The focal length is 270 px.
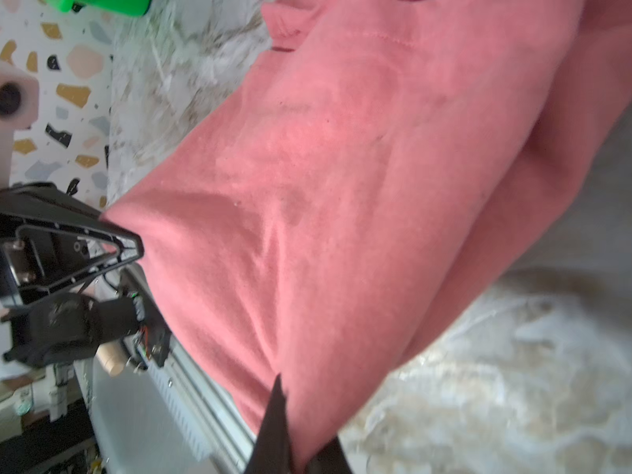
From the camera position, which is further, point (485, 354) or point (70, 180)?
point (70, 180)

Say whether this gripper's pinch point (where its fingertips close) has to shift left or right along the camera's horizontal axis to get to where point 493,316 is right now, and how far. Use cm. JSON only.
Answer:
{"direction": "right", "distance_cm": 9.8}

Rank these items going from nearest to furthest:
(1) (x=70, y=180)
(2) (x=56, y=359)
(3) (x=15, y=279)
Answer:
(3) (x=15, y=279)
(2) (x=56, y=359)
(1) (x=70, y=180)

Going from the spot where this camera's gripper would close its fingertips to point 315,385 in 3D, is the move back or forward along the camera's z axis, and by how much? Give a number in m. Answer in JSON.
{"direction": "back", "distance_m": 0.020}

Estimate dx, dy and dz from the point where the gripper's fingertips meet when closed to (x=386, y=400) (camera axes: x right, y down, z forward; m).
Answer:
(0.054, 0.052, 0.086)

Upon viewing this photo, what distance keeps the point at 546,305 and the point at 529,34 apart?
0.105m

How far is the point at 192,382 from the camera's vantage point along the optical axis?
1.113 feet

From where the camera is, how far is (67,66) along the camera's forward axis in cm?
47.2

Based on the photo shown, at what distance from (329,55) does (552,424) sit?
0.204 meters

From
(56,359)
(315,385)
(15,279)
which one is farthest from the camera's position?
(56,359)

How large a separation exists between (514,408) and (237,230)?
0.543 feet

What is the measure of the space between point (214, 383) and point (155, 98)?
14.67 inches

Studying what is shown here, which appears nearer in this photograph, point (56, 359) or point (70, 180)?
point (56, 359)

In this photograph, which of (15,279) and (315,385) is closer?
(315,385)

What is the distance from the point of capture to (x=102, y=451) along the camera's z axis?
2.170ft

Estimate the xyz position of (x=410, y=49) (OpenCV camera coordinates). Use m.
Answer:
(0.043, -0.082, 0.126)

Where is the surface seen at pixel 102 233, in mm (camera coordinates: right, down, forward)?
(-140, -2, 164)

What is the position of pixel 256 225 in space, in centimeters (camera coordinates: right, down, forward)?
(-3.5, -0.6, 15.1)

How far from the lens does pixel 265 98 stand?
0.189 m

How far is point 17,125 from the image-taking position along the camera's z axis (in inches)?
5.95

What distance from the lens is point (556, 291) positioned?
5.04 inches

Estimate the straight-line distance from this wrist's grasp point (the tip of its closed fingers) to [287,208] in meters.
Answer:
0.082

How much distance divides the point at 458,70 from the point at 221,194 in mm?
138

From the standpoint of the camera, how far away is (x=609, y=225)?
0.117m

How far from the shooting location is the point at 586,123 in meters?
0.102

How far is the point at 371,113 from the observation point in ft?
0.439
